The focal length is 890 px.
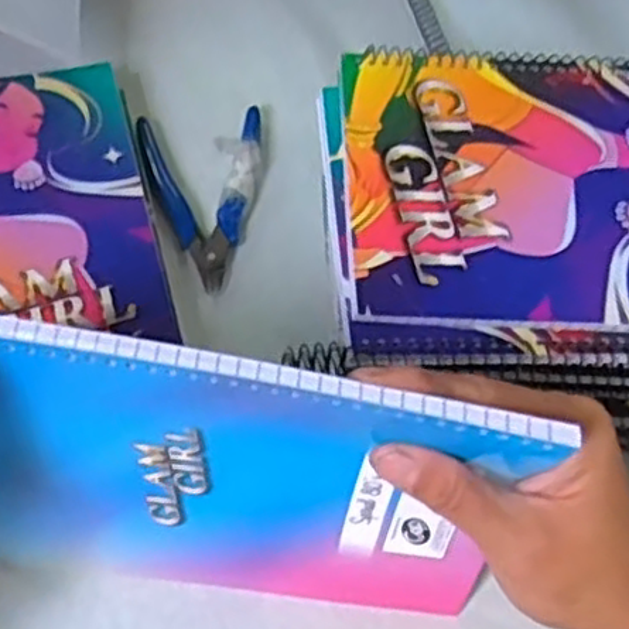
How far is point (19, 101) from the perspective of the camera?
477 millimetres

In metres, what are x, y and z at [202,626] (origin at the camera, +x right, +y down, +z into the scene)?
(-0.046, 0.129, 0.362)

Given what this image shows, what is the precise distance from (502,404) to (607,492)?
49mm

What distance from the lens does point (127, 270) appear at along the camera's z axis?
1.395 feet

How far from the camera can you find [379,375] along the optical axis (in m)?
0.274

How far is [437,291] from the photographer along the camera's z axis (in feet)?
1.188

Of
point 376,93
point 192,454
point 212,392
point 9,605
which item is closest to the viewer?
point 212,392

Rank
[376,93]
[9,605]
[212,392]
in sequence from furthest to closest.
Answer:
[376,93], [9,605], [212,392]

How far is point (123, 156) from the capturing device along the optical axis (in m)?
0.464

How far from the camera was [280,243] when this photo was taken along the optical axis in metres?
0.469

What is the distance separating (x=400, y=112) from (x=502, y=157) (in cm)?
5.0

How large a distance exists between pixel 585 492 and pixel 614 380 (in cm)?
10.3

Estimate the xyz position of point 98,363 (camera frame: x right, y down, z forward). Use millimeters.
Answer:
(-67, 15, 269)

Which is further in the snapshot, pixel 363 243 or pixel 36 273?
pixel 36 273

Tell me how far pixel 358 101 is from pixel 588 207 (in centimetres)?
11.1

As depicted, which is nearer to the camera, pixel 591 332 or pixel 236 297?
pixel 591 332

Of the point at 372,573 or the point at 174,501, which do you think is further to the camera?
the point at 372,573

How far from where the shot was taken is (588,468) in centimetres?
29.1

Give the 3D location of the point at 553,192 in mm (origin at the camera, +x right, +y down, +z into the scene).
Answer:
(102, -52, 397)

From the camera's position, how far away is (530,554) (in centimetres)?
28.9

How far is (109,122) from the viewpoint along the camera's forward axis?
47.5cm

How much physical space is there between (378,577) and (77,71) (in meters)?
0.317

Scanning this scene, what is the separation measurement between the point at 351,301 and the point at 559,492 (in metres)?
0.110
